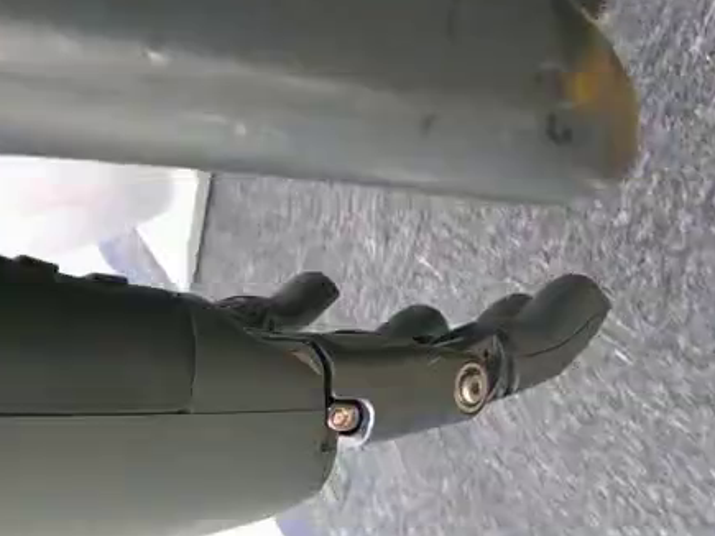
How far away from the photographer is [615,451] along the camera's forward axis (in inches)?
26.85

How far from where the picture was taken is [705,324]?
589mm

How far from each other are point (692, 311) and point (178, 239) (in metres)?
0.964

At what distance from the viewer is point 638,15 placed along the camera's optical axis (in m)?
0.592

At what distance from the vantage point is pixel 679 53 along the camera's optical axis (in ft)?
1.863

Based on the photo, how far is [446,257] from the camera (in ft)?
2.698

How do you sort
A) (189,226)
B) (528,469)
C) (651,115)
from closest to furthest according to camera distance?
(651,115) → (528,469) → (189,226)

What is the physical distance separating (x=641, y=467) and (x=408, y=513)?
0.384 metres

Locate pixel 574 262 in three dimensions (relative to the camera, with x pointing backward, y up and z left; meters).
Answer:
(-0.686, 0.006, -0.213)

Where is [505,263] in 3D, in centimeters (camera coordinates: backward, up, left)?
(-75.6, 0.5, -15.9)

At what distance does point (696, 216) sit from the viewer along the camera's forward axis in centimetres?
58.1

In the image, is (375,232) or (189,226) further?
(189,226)

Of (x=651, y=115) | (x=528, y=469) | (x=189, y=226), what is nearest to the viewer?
(x=651, y=115)

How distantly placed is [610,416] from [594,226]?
7.31 inches

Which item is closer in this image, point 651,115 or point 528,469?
point 651,115

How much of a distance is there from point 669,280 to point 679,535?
0.777 ft

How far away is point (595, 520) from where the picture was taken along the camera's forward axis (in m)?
0.715

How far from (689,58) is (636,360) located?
27.4cm

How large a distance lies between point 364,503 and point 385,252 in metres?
0.384

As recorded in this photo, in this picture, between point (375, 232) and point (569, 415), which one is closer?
point (569, 415)

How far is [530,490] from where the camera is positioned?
2.553ft

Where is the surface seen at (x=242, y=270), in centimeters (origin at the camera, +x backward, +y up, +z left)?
(-120.5, -0.3, 18.9)

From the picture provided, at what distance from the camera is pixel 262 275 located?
1.155 m
